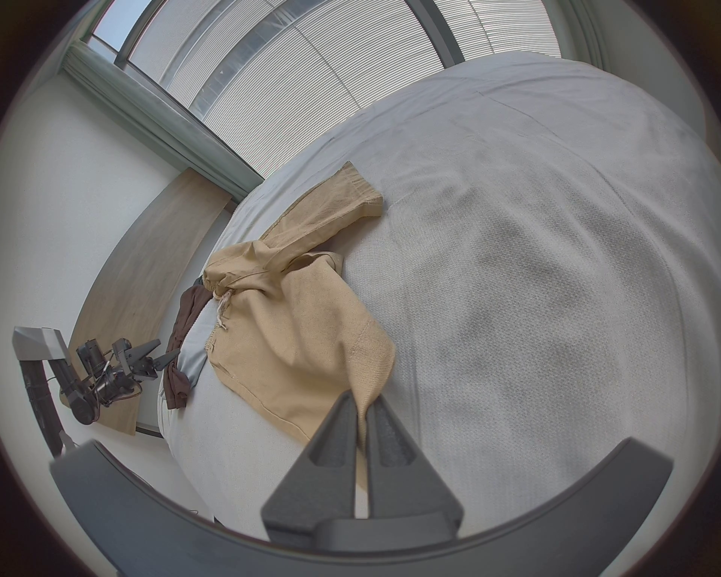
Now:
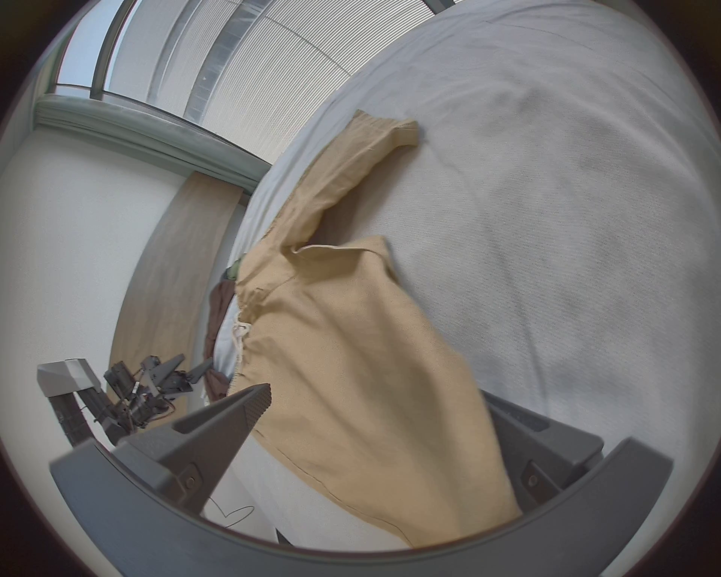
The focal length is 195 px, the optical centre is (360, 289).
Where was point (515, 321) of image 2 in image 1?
[409, 360]
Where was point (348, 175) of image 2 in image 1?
[322, 232]
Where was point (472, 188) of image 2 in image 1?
[404, 264]
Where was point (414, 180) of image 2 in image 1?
[369, 246]
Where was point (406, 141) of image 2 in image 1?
[371, 213]
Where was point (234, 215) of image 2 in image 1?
[217, 221]
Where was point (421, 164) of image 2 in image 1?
[377, 234]
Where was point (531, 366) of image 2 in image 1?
[415, 390]
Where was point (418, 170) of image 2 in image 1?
[374, 239]
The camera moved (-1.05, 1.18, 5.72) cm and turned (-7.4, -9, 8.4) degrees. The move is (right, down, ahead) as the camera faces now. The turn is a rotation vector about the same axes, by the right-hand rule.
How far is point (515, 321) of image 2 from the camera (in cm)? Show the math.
In image 1: (409, 360)
Lens distortion: too large to triangulate
Depth by eye ≈ 7.6 cm
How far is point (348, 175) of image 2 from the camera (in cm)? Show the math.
In image 1: (322, 232)
Lens distortion: too large to triangulate
Depth by eye ≈ 16.3 cm
